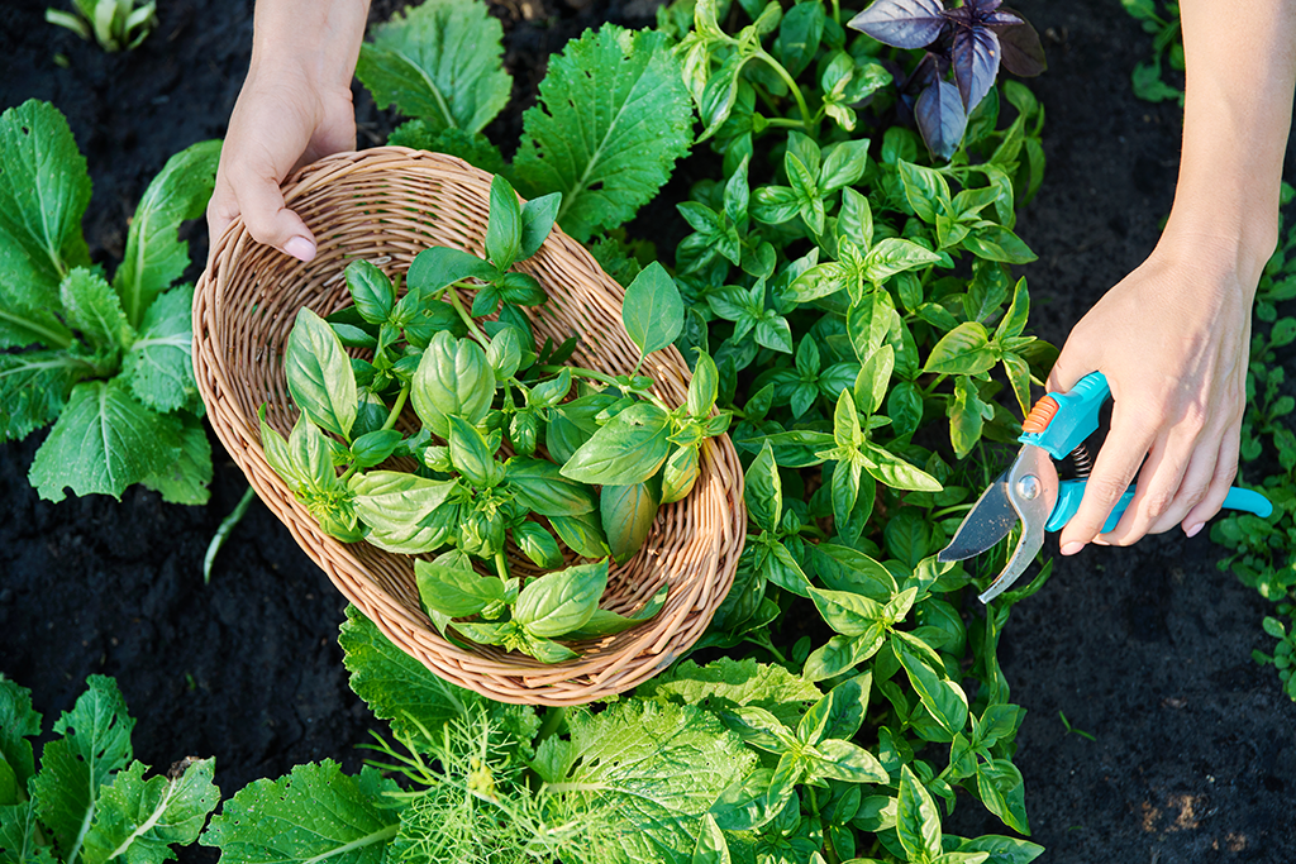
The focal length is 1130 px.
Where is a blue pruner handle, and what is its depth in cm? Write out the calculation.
Location: (1078, 491)
Endpoints: (1056, 506), (1271, 504)
Size in the image = √((1271 - 1056)² + (506 - 504)²) = 215 px
Real size ≈ 12.5 cm
Distance = focal length · real size / size in the image = 1130 · 12.5 / 215 = 65.7 cm
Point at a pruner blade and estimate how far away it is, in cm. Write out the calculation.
Location: (1008, 510)
Endpoints: (980, 598), (1047, 452)
Size in the image = √((1047 - 980)² + (598 - 452)²) = 161 px
Real size ≈ 9.1 cm
Distance = focal length · real size / size in the image = 1130 · 9.1 / 161 = 63.9 cm
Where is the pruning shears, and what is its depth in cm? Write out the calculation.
Location: (1044, 488)
Endpoints: (935, 555), (1252, 491)
Size in the image = √((1252 - 935)² + (555 - 491)²) = 323 px
Real size ≈ 18.0 cm
Distance = focal length · real size / size in the image = 1130 · 18.0 / 323 = 63.0 cm
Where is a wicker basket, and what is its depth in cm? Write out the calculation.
Location: (579, 304)
Endpoints: (239, 222), (680, 653)
Size in the image = √((680 - 239)² + (653 - 222)²) = 617 px
Real size ≈ 36.3 cm
Distance = focal length · real size / size in the image = 1130 · 36.3 / 617 = 66.5 cm
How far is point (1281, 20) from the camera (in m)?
0.63
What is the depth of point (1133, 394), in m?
0.60
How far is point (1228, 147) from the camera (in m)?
0.64
